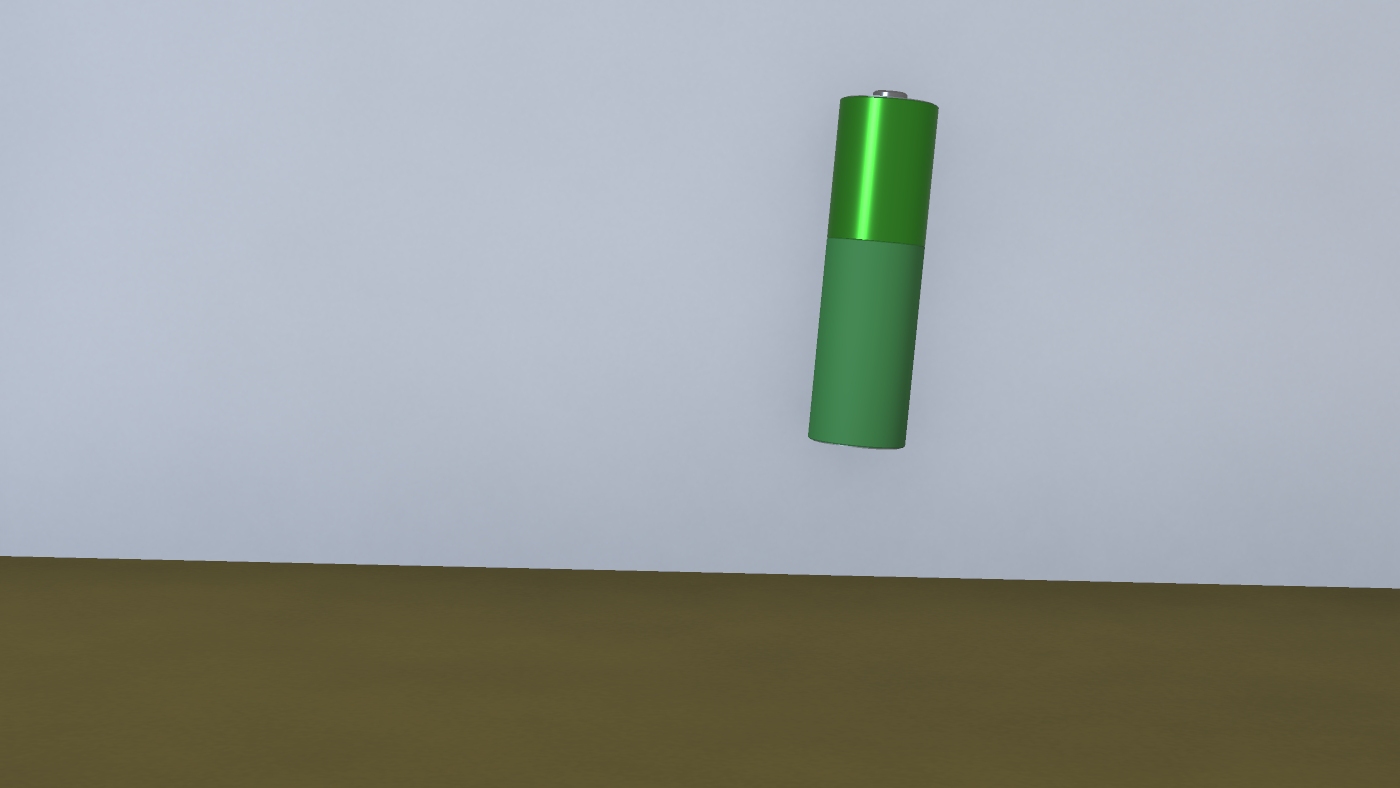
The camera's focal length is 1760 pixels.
Input: How far is pixel <226, 435> away from the battery at <873, 270>, in cm?
Output: 10.0
Input: How far does the camera sit from the battery at <873, 270>, in cm?
Output: 25.0
Input: Tell me the distance from the viewpoint to pixel <226, 435>. I need it in cm.
Output: 26.6
Input: is pixel <1234, 632> nearer to camera compared to pixel <153, 560>
Output: Yes.
Input: Quick sanity check: pixel <849, 186> more than 20 cm out from the camera?
Output: Yes.
Input: please estimate depth for pixel <858, 418>
I need it in cm.
Output: 25.1
